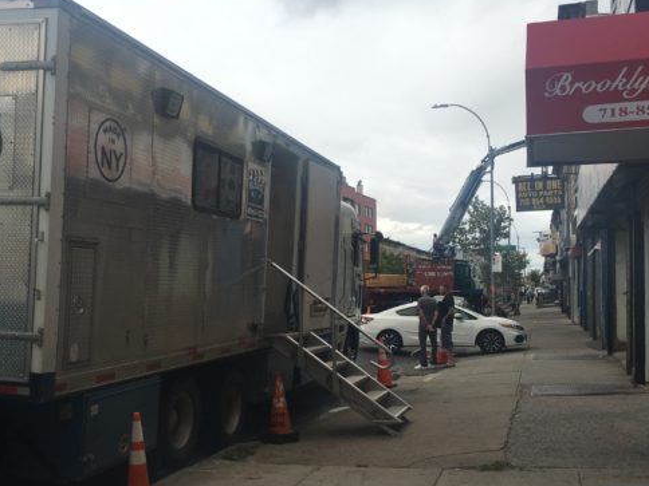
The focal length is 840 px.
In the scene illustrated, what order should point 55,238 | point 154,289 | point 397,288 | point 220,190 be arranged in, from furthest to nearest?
point 397,288 > point 220,190 > point 154,289 > point 55,238

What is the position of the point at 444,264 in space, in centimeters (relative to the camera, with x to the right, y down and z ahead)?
(439, 79, 3107)

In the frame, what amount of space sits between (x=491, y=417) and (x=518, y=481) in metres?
3.16

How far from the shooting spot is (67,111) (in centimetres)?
549

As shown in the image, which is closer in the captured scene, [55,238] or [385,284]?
[55,238]

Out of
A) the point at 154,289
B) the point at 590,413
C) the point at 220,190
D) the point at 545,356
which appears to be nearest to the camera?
the point at 154,289

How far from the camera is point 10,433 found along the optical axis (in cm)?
578

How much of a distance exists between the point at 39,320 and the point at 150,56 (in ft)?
8.01

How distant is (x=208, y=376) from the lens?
8461 millimetres

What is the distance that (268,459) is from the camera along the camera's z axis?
8.03 metres

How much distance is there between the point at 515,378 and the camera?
45.6 ft

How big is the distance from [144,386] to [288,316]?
12.8 ft

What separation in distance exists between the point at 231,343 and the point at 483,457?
2714 millimetres

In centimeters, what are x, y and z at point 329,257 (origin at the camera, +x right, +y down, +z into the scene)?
(7, 22, 1224)

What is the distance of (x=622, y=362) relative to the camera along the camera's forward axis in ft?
52.4

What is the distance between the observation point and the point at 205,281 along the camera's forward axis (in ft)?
25.7

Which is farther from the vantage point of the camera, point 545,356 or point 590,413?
point 545,356

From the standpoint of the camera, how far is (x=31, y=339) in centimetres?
524

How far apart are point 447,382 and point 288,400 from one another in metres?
2.89

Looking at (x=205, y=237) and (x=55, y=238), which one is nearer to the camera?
(x=55, y=238)

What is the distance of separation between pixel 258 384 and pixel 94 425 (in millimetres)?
3828

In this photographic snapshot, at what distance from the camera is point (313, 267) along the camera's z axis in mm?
11489

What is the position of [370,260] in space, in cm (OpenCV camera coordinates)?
(85, 32, 1562)
